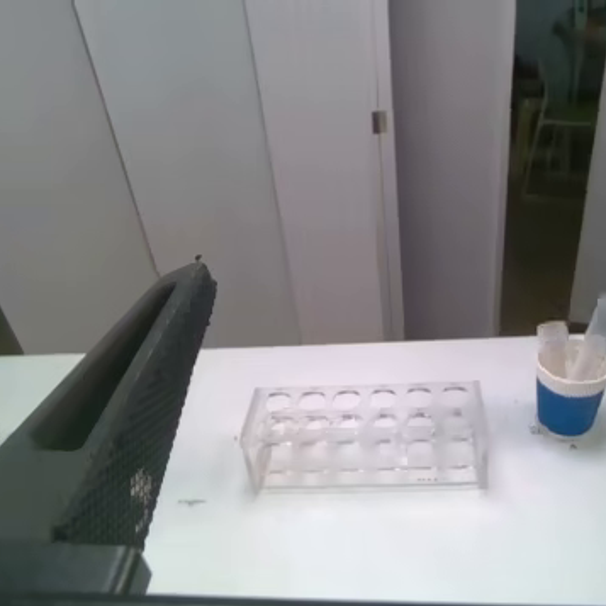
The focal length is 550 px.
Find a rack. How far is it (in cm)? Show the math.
Pixel: (367, 437)
Edges: (241, 439), (484, 434)
Apparent span = √((484 − 241)² + (439 − 434)²) = 243 px
True span ≈ 23.2 cm
Depth = focal length × true span / apparent span = 550 × 23.2 / 243 = 52.5 cm
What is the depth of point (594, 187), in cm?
159.8
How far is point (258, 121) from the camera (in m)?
1.36
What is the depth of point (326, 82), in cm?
114.1
